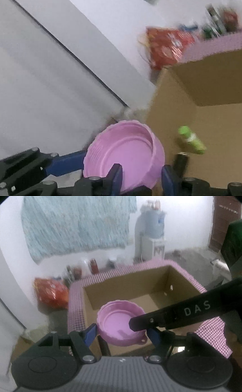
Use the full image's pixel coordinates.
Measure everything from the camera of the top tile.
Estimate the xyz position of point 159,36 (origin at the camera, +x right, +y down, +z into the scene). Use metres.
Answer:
(0.213, -0.349, 1.161)

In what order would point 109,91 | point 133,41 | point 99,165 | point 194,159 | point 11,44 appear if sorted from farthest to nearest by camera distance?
1. point 109,91
2. point 133,41
3. point 11,44
4. point 194,159
5. point 99,165

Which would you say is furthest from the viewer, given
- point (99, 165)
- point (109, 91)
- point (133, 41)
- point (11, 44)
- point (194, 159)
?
point (109, 91)

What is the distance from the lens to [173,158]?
37.2 centimetres

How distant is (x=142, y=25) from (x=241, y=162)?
1.176 m

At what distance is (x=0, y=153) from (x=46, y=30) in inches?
29.37

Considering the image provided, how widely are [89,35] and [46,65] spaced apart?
0.312 meters

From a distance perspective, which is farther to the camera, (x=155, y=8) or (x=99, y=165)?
(x=155, y=8)

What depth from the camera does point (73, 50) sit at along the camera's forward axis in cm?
125.5

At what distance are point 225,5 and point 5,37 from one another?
137.5 centimetres

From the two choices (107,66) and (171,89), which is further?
(107,66)

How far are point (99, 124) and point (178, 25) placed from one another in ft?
2.992

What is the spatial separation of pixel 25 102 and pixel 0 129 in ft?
0.691

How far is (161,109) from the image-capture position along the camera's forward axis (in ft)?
1.220

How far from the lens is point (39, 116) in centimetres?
116.1

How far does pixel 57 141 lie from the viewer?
1.229 meters

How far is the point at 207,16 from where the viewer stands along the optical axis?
1298mm

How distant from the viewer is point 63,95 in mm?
1264

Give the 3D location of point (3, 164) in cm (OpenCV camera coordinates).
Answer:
(-13.9, 7.3, 21.3)

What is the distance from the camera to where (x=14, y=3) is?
1063mm

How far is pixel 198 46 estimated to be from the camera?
0.572 metres

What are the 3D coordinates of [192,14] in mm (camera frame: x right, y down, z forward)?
(498, -618, 1399)

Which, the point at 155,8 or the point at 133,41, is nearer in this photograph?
the point at 133,41
